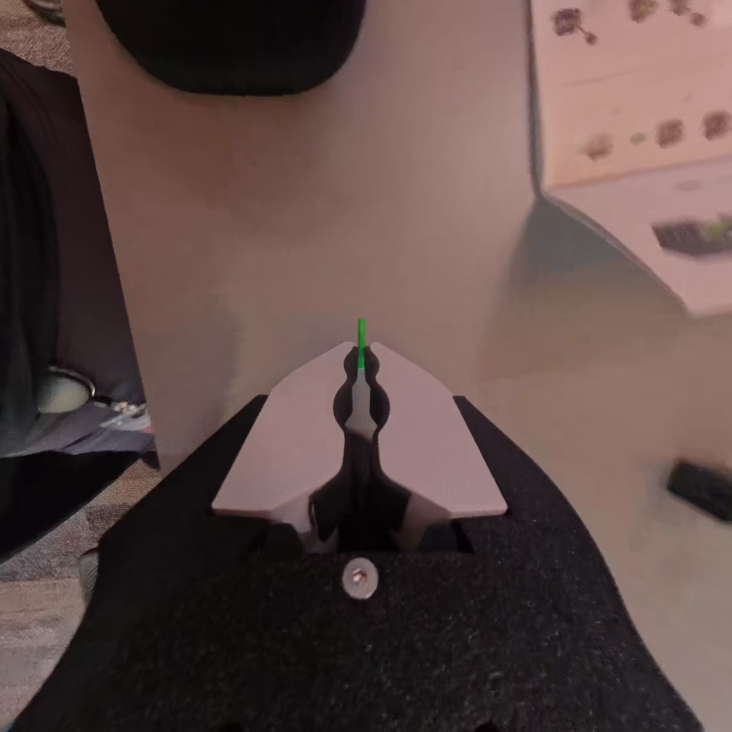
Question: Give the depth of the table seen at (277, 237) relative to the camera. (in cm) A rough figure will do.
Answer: Its depth is about 17 cm.

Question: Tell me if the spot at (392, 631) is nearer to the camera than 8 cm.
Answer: yes

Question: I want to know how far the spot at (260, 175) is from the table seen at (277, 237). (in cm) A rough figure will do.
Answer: Close to 3 cm.

